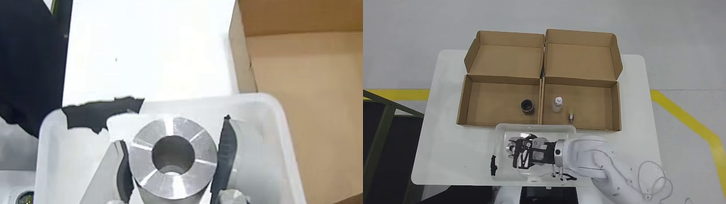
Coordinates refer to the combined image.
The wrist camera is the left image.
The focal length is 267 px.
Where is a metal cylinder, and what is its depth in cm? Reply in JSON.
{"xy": [173, 183], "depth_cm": 11.0}
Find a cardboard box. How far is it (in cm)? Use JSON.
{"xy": [337, 92], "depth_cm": 32.6}
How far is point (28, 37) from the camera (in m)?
0.437
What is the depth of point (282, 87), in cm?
33.1
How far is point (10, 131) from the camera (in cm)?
94.1
